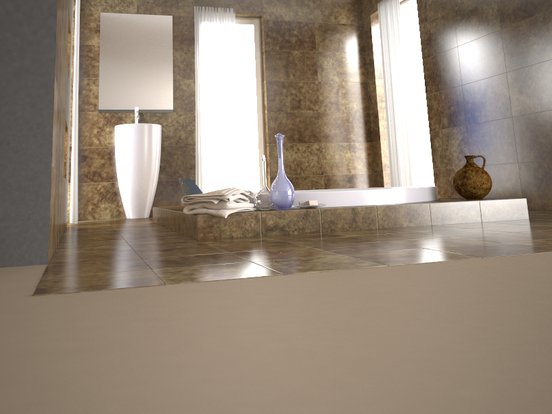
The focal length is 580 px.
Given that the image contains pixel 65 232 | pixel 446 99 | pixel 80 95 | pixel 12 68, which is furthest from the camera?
pixel 80 95

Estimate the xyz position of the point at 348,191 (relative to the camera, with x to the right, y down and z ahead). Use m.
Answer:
(0.41, -0.09, 3.43)

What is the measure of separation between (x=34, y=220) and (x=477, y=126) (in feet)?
12.8

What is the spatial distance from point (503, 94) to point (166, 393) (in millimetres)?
4486

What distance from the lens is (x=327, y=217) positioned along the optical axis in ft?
10.7

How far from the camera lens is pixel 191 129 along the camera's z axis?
622 cm

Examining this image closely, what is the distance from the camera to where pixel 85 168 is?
590 centimetres

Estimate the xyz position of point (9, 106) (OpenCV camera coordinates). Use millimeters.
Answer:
(-1015, -371, 2172)

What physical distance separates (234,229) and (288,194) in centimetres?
35

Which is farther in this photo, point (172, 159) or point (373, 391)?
point (172, 159)

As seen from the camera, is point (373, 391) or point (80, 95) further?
point (80, 95)

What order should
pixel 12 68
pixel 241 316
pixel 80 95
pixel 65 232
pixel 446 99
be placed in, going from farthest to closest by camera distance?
pixel 80 95
pixel 446 99
pixel 65 232
pixel 12 68
pixel 241 316

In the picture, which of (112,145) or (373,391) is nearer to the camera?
(373,391)

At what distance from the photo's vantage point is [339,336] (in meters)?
1.05

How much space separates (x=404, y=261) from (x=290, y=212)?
129cm

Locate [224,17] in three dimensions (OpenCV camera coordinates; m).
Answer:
(-0.58, -2.10, 6.30)

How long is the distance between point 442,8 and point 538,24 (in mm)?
1250

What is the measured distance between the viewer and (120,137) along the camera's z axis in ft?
18.6

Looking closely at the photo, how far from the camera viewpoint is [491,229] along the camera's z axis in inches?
118

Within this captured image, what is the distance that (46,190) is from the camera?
223cm

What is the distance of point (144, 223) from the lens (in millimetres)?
4829

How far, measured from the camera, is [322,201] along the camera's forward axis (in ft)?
11.2

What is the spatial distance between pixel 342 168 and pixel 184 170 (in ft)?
5.94
